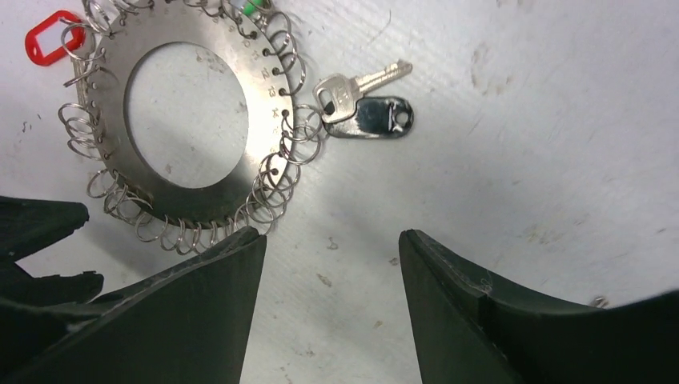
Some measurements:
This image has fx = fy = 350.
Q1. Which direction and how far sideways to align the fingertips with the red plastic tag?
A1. left by 18.8 cm

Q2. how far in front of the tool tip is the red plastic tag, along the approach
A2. 12.8 cm

